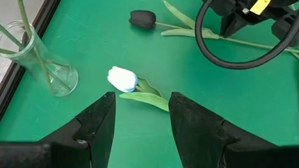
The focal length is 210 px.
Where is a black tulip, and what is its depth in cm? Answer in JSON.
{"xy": [142, 19], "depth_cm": 37.5}
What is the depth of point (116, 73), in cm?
33.2
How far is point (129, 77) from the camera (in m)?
0.327
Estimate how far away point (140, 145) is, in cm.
31.2
